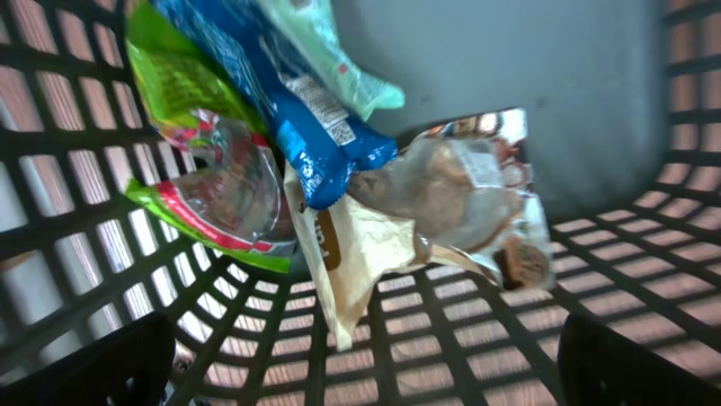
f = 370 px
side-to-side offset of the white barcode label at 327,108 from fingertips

0.8 inches left

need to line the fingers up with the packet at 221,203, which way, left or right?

Left

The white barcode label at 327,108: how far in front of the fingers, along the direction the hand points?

Roughly 5.8 inches

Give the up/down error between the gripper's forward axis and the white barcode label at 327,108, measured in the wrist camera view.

1.1 inches up

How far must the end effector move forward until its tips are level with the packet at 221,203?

Roughly 4.9 inches

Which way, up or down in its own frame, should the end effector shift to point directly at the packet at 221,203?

Down

